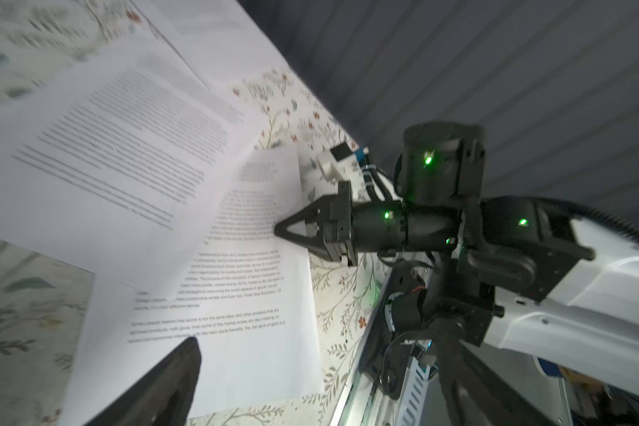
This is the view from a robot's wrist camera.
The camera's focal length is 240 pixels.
Operator: What's the distance to the white paper sheet at (108, 162) from the camera position? Report lengths in cm. A rough figure will do. Number only.
Robot: 25
Operator: To line the hand up with the white paper sheet at (108, 162), how far left or right, and how far up or down? Report lengths in cm. A rough figure will do.
Robot: left: 22, up: 2
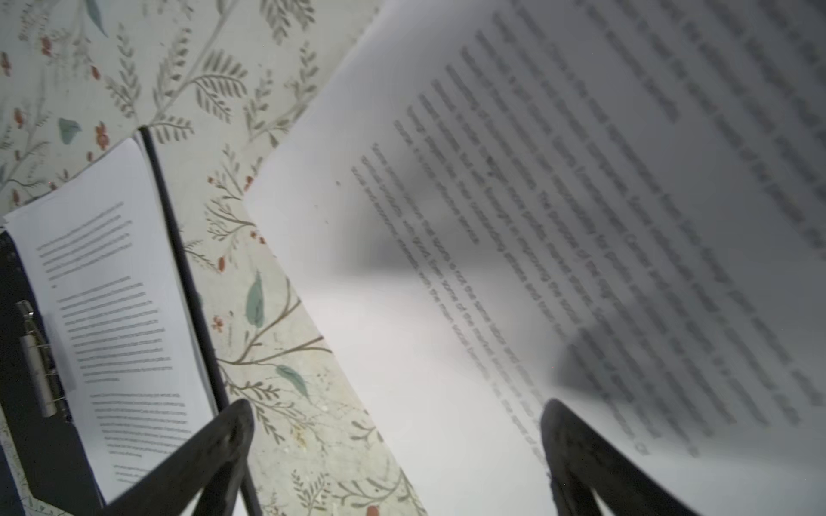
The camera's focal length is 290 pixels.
Operator: What's the distance to the paper at (537, 205) from the camera position? Report lengths in cm. A rough figure will do. Number only.
Robot: 10
Operator: To line the hand up with the paper at (537, 205), how far left or right, and how far up or down? Report lengths in cm. A rough figure will do.
Robot: right: 5, up: 6
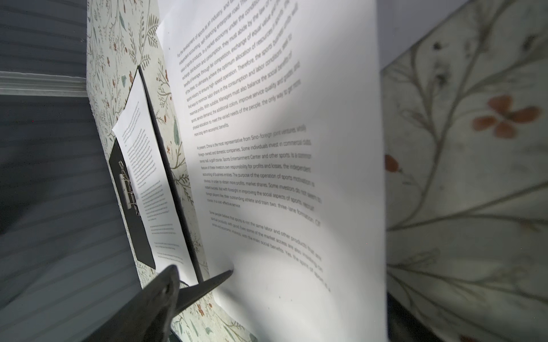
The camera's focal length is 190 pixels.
Operator: What's the distance to the white paper sheet at (273, 65) from the camera position? Report lengths in cm. A rough figure will do. Number only.
Robot: 11
Operator: To line the hand up with the white paper sheet at (273, 65), how far left or right, and how far up or down? Report lengths in cm. A rough figure will do.
Robot: right: 1, up: 9
